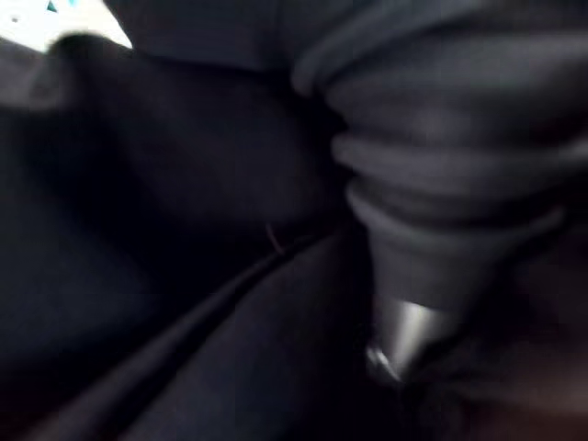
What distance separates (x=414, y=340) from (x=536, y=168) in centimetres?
5.3

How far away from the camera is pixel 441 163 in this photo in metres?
0.061

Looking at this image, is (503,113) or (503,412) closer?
(503,113)

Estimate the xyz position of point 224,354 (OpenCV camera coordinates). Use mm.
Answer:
(-21, 32, 80)

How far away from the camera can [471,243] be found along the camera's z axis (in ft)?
0.225

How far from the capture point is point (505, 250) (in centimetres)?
7.1

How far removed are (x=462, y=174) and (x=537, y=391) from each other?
8.8cm

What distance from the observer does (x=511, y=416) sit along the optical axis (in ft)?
0.302

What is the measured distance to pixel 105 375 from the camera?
0.259 feet

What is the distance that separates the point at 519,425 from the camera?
93mm

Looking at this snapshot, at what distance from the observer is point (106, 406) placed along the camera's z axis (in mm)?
74

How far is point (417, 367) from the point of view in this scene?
0.287 ft

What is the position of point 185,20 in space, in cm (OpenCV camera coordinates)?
(-3.2, -6.1, 8.1)

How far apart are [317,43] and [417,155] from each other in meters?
0.034

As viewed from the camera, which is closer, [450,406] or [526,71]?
[526,71]

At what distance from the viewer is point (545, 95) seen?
0.048 metres

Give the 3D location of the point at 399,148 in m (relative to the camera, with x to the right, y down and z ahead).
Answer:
(0.022, -0.020, 0.065)

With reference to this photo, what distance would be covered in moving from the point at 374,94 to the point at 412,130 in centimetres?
1.2

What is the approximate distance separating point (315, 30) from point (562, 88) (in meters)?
0.048

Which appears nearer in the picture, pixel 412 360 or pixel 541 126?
pixel 541 126
